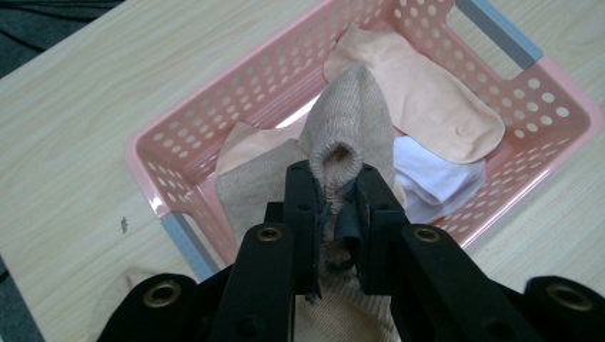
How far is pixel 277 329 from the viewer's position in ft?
0.154

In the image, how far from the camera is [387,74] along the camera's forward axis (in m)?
0.317

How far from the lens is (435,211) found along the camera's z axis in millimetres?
273

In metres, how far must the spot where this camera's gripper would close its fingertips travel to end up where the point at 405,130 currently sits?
0.216

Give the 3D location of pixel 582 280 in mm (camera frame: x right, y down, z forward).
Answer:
(256, 100, 281)

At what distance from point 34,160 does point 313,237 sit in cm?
36.8

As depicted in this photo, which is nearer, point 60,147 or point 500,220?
point 500,220

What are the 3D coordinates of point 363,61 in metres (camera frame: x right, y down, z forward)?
(0.062, -0.112, 0.316)

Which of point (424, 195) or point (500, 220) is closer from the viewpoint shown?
point (424, 195)

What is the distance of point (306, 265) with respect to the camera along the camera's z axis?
79 mm

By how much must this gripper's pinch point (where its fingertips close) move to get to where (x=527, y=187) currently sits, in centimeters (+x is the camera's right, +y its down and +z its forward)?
(14.7, 0.4, 10.0)

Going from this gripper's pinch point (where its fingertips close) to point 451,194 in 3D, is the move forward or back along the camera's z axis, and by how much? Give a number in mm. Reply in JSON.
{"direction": "forward", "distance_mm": 147}

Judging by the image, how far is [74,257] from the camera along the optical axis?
295 millimetres

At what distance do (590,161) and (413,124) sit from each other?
0.180m

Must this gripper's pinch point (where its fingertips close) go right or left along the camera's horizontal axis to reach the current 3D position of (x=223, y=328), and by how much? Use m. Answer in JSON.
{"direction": "left", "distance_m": 0.022}

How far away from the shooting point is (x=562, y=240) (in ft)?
0.947

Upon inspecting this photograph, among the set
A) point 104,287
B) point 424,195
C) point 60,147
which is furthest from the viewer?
point 60,147

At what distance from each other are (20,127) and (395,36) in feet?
1.334

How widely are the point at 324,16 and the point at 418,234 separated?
23.9 cm

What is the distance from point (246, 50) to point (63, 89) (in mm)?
202

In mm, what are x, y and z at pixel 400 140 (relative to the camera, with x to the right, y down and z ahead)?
(94, -30, 298)

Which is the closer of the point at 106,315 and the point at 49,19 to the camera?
the point at 106,315

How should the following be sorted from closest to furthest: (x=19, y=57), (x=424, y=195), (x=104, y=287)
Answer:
(x=424, y=195) → (x=104, y=287) → (x=19, y=57)

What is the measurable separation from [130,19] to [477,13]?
0.354 m

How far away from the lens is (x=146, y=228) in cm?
29.9

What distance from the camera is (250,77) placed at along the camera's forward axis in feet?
0.860

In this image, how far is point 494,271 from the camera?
0.283 meters
